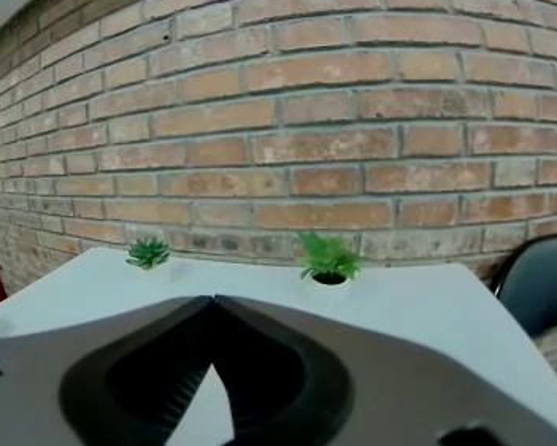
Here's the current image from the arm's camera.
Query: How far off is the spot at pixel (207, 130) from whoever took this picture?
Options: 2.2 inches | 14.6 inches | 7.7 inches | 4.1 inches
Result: 14.6 inches
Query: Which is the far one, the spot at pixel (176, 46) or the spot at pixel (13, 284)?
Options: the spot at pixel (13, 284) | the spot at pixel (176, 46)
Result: the spot at pixel (13, 284)
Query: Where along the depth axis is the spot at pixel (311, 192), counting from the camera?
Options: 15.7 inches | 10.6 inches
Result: 15.7 inches
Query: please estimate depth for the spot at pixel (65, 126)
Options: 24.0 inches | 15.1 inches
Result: 15.1 inches
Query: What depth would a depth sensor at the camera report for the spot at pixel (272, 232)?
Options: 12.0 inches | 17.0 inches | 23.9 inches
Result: 17.0 inches
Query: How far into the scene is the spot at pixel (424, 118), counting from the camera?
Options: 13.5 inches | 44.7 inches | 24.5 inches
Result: 13.5 inches
